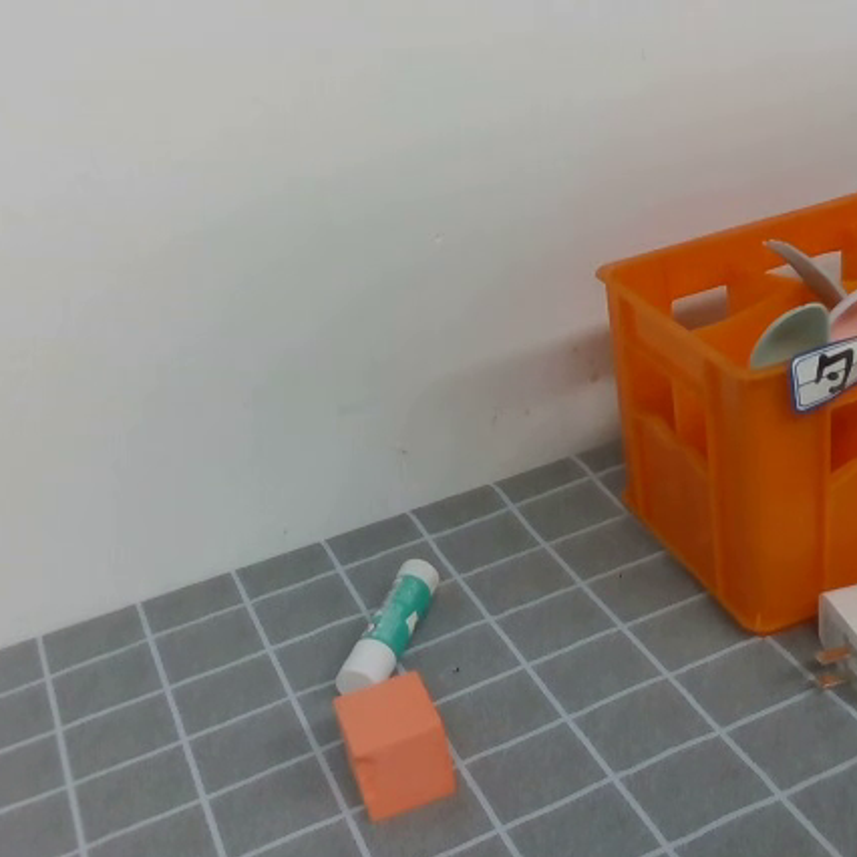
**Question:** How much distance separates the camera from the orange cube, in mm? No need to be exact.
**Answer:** 465

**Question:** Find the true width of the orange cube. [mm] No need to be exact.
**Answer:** 37

